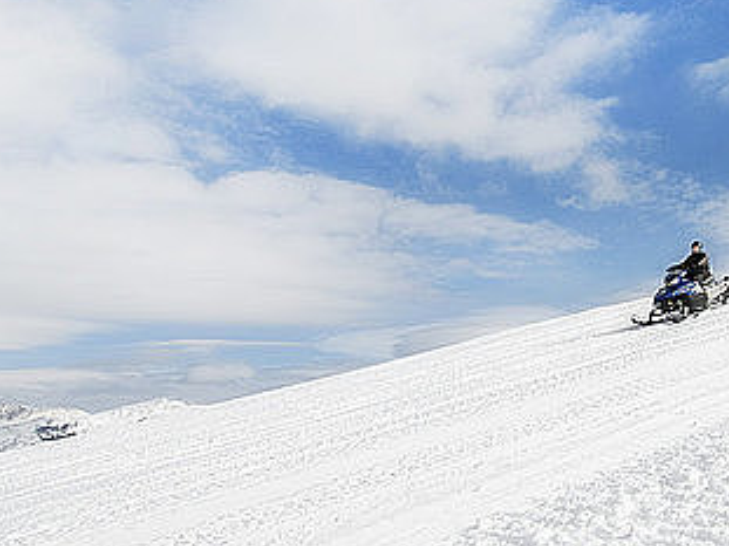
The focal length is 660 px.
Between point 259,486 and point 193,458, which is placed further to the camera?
point 193,458

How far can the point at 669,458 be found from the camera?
5.01 m

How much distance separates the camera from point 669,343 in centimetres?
1091

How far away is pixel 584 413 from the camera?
7010 millimetres

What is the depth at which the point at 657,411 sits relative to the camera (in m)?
6.55

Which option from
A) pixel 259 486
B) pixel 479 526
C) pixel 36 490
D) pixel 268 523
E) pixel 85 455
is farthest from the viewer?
pixel 85 455

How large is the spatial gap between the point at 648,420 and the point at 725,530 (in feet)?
9.47

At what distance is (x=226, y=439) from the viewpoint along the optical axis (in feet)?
31.1

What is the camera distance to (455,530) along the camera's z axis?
4.47 meters

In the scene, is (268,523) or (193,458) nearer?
(268,523)

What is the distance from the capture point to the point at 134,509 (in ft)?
21.7

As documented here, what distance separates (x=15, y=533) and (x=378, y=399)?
5.14 m

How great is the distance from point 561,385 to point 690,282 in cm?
761

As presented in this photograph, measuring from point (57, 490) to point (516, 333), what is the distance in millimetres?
11372

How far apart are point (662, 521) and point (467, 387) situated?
6261mm

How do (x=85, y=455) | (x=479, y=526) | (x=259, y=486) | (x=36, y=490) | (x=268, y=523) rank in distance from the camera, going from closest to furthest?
(x=479, y=526), (x=268, y=523), (x=259, y=486), (x=36, y=490), (x=85, y=455)

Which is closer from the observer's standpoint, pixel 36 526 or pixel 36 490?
pixel 36 526

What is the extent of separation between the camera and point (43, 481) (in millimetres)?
8729

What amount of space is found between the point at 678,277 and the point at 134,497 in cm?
1248

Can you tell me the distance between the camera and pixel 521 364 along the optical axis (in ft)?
37.3

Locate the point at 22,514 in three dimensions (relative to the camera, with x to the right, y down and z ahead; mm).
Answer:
(-3206, 2360, 7213)

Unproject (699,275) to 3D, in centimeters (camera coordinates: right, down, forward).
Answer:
(819, 8, 1498)

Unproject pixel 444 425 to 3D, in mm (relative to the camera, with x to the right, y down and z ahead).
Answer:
(975, 1805, 7747)
